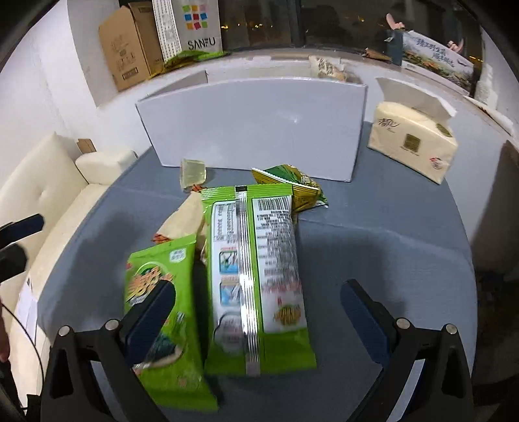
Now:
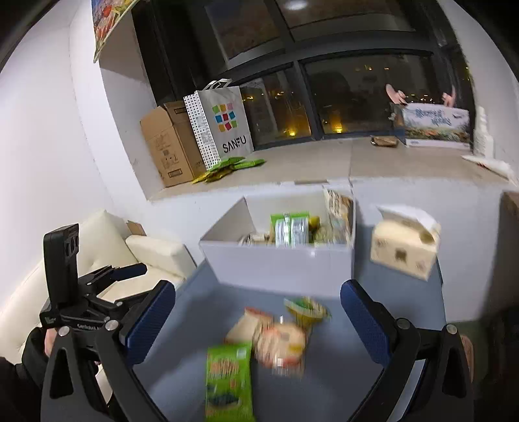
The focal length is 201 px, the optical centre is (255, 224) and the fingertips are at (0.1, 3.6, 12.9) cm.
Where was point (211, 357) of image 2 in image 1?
[133, 267]
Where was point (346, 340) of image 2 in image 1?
[346, 233]
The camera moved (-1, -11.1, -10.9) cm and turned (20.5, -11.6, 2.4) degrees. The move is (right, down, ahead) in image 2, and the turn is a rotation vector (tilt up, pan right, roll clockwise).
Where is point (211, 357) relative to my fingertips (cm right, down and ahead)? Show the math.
In image 1: (133, 267)
Lens distortion: too large to triangulate
Estimated depth: about 26.4 cm
Right of the camera: about -7.0 cm
Down from the camera: about 21.4 cm
Offset = (right, down, depth) - fingertips = (-7.0, 21.4, 26.4) - (0.1, 3.6, 12.9) = (-7.1, 17.8, 13.5) cm
Is that point where the fingertips would close? no
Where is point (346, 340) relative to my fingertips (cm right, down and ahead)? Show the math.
In image 1: (346, 233)
Lens distortion: too large to triangulate
Estimated depth: about 24.5 cm
Right of the camera: about 13.8 cm
Down from the camera: about 17.6 cm
Offset = (right, down, depth) - fingertips = (13.8, 17.6, 24.5) - (0.1, 3.6, 12.9) = (13.7, 14.0, 11.6) cm
Is that point where the fingertips would close? no
